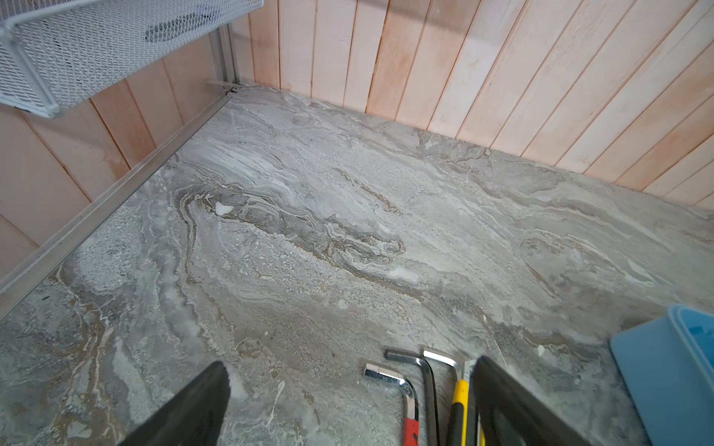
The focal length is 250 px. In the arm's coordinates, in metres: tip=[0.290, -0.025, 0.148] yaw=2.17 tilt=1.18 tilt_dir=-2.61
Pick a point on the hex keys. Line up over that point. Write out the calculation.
Hex keys: at (405, 382)
Spot straight below the gripper: (319, 419)
Offset right in the image ≈ 0.075 m
Offset up in the image ≈ 0.025 m
Image right, in the arm's axes = (cos(yaw), sin(yaw)) = (cos(2.17), sin(2.17)) = (-0.564, 0.826)
Image up, in the arm's axes = (-sin(yaw), cos(yaw)) = (-0.826, -0.564)
Move = offset right × image right + offset up × image up = 0.075 × (-0.564, 0.826) + 0.025 × (-0.826, -0.564) = (-0.063, 0.048) m
New position = tip + move = (0.290, -0.025) + (-0.063, 0.048) = (0.227, 0.023) m
Distance to move = √((-0.063)² + 0.048²) = 0.079 m
Lined up before the move (within 0.02 m)? 0.079 ≥ 0.02, so no
